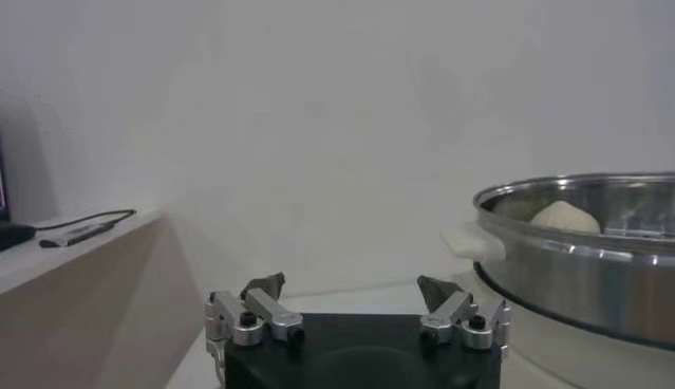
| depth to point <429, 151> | 65.3cm. |
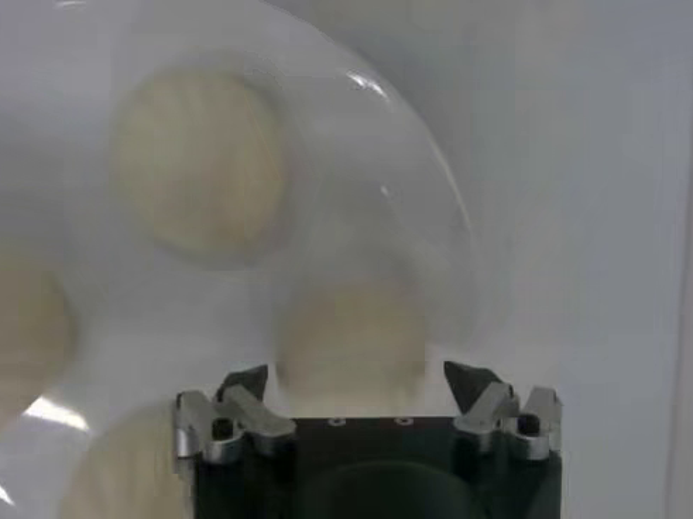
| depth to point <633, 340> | 31.4cm. |
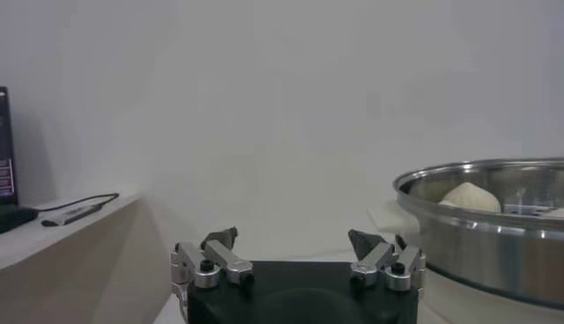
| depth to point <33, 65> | 64.0cm. |
